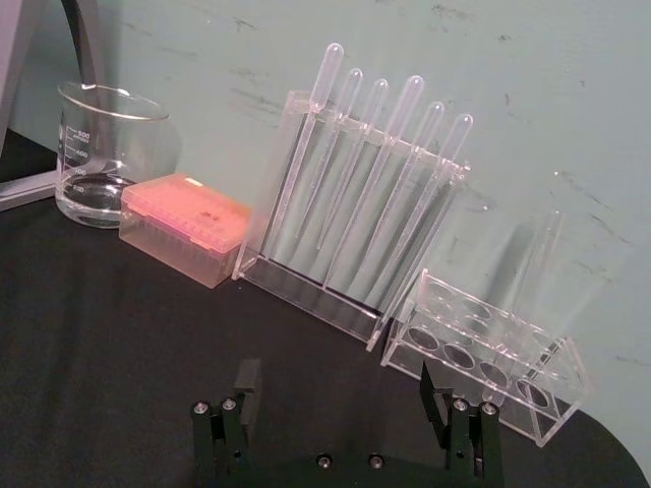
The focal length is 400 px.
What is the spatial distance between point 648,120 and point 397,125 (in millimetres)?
192

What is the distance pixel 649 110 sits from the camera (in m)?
0.30

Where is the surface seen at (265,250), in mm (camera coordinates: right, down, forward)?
(-62, 7, 440)

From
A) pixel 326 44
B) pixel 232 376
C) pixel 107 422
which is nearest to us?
pixel 107 422

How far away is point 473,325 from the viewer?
14.56 inches

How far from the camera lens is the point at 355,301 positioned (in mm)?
434

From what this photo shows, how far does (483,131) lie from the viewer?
34.6cm

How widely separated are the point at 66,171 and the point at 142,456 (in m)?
0.27

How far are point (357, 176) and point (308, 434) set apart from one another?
230mm

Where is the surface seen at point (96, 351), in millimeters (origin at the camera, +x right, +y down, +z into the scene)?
(-154, 73, 270)

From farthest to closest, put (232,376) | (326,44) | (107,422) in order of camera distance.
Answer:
1. (326,44)
2. (232,376)
3. (107,422)

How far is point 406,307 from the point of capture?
41.0cm

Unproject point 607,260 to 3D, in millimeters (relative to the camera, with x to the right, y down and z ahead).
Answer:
(252, 15, 351)

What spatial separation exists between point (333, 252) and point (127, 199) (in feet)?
0.67

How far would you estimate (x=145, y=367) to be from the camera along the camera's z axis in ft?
0.90

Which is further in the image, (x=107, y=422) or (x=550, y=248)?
(x=550, y=248)

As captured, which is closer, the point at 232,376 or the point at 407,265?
the point at 232,376

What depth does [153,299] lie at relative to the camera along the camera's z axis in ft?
1.09

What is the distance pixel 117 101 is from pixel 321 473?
0.42 m

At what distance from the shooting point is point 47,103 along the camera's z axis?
47.3 cm

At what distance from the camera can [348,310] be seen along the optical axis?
412 millimetres

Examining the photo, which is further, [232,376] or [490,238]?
[490,238]

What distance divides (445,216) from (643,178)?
157 millimetres
